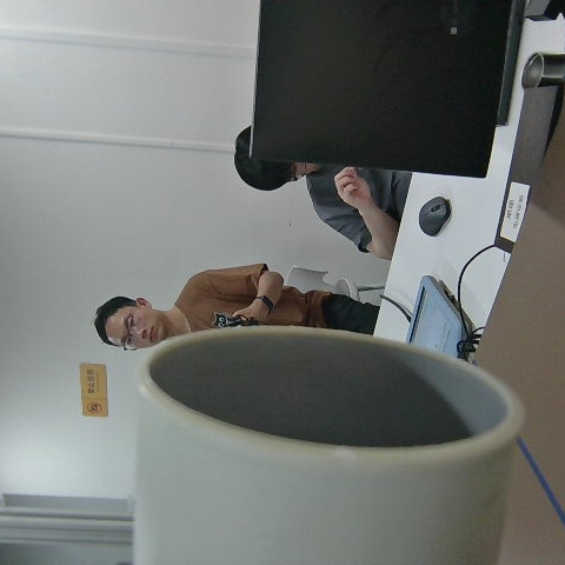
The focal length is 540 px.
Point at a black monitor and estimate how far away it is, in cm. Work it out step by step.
Pixel: (370, 82)
Endpoints: (257, 72), (500, 88)
Span in pixels = sqrt((500 - 257)**2 + (88 - 72)**2) = 244 px
Physical span ~ 31.7 cm
Distance = focal length * physical span / span in pixels = 540 * 31.7 / 244 = 70.2 cm
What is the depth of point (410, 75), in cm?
68.8
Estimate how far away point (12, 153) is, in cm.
259.1
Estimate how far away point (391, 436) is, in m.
0.151
